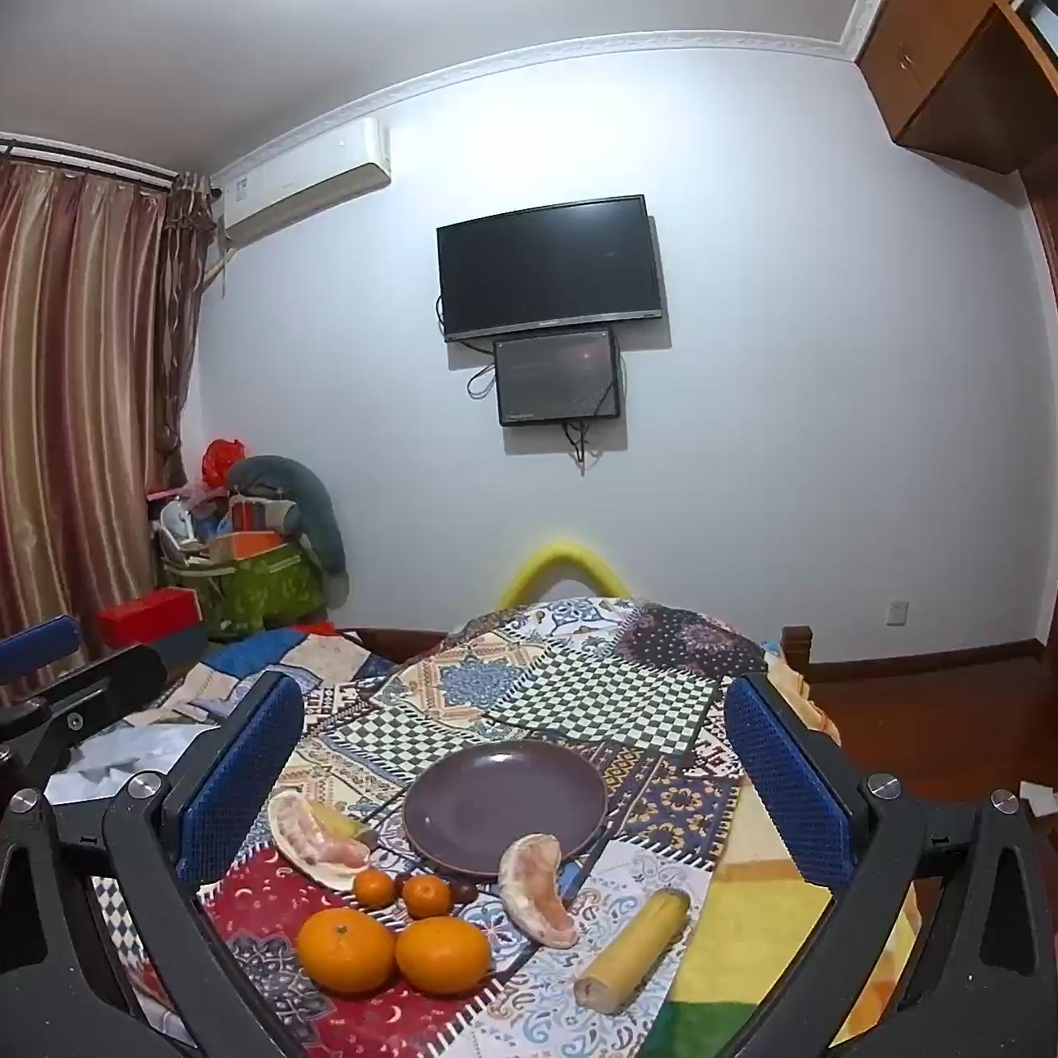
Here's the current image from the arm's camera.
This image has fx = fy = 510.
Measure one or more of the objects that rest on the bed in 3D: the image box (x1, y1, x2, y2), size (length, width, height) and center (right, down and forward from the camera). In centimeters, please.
1. peeled pomelo segment: [499, 833, 579, 948]; [9.0, 4.9, 4.4]; [0.8, 27.7, 30.7] cm

